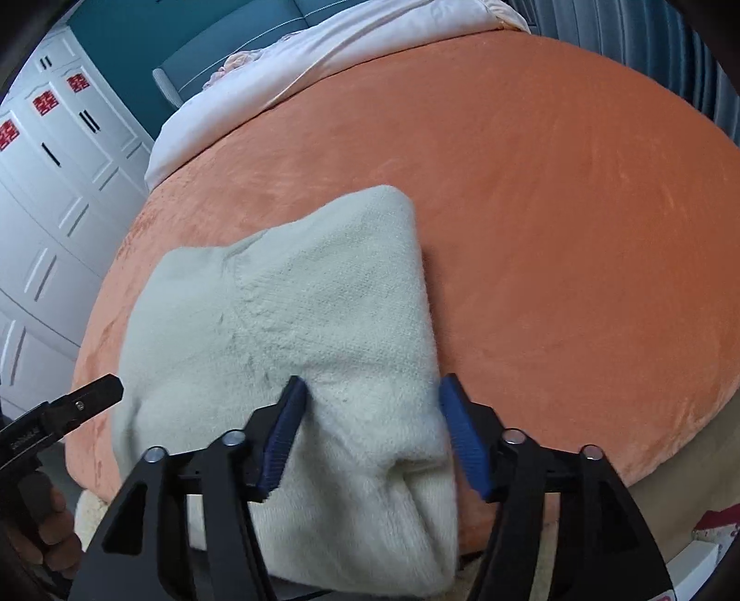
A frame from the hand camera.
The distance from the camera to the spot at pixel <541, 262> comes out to 7 inches.
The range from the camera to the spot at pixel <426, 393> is 4 inches.
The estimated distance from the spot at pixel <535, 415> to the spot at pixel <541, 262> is 4 inches.
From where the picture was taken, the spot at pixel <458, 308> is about 7 inches away.
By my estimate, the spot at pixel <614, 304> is 6 inches from the camera.
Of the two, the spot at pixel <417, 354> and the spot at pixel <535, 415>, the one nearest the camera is the spot at pixel <417, 354>.
